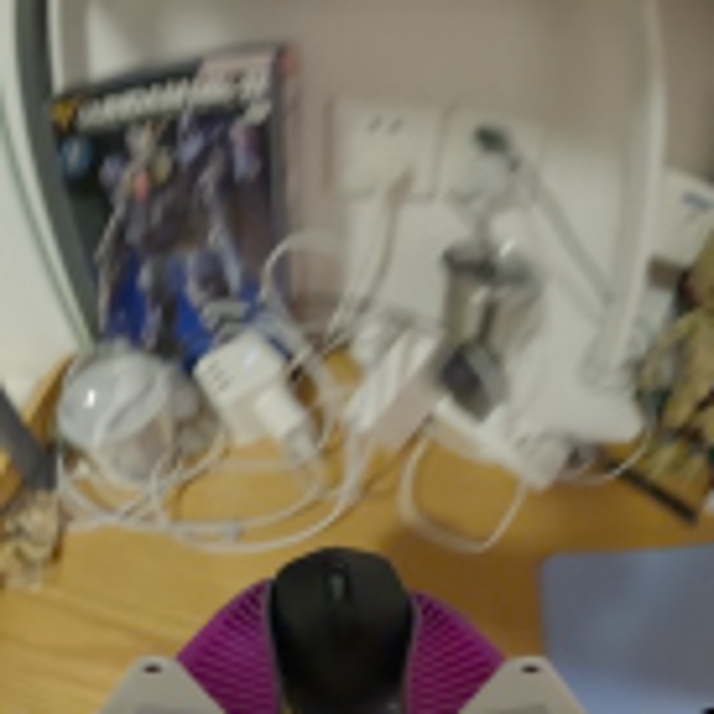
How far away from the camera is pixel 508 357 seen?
1.458 feet

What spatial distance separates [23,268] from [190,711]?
51.7 cm

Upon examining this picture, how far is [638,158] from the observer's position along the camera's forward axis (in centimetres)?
28.7

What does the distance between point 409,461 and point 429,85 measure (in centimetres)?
31.8

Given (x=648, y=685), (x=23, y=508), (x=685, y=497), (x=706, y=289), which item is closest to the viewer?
(x=648, y=685)

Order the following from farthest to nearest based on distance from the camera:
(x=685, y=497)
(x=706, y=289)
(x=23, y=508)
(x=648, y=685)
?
1. (x=685, y=497)
2. (x=706, y=289)
3. (x=23, y=508)
4. (x=648, y=685)

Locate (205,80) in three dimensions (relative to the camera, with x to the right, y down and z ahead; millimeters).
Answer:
(-99, -194, 257)

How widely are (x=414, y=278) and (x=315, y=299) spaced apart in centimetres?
10.0

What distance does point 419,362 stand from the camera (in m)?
0.330

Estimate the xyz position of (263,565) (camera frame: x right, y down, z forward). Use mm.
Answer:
(-67, 149, 300)

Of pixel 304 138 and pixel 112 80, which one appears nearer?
pixel 112 80

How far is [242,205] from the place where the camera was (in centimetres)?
32.3

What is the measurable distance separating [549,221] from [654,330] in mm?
164

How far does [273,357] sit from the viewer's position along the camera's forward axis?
14.75 inches

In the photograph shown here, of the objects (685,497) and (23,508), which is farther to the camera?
(685,497)

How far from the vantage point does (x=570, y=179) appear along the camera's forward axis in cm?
36.6

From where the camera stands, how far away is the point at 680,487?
1.157 ft

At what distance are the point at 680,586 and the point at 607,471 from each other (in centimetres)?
13.3

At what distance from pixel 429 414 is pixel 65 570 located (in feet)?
1.112

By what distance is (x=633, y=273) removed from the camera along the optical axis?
0.334 m

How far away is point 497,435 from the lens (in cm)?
36.0

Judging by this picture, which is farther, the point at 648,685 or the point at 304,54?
the point at 304,54

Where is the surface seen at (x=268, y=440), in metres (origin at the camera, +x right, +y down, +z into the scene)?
(-0.077, 0.072, 0.387)
